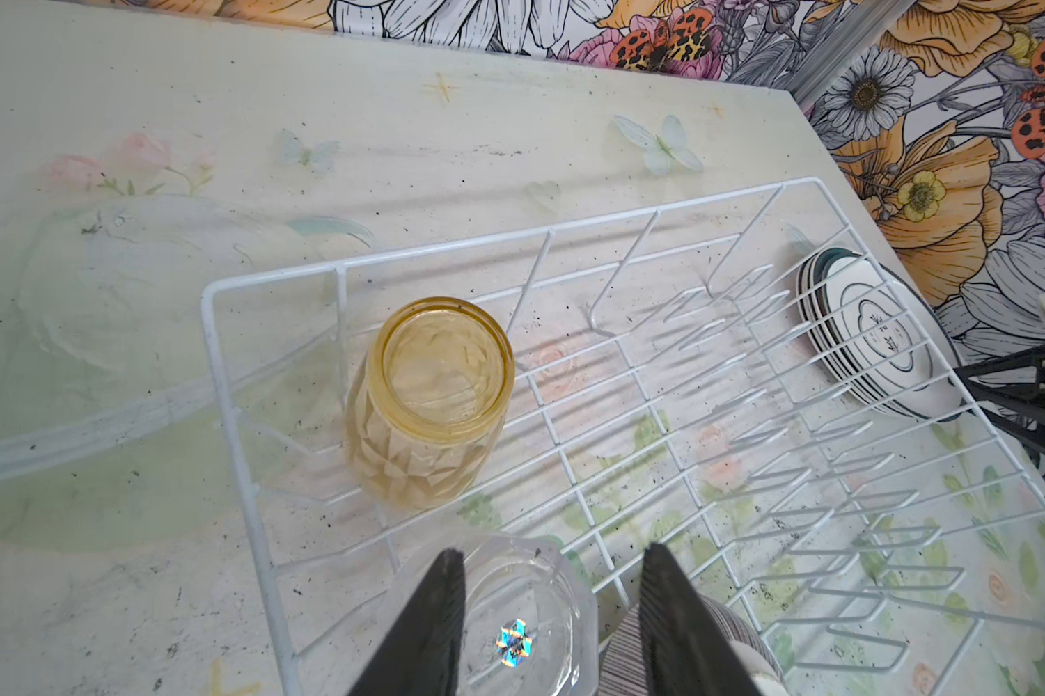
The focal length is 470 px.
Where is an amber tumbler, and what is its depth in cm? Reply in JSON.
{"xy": [436, 398], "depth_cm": 19.4}
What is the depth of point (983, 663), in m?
0.392
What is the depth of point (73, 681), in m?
0.197
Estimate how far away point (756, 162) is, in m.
0.606
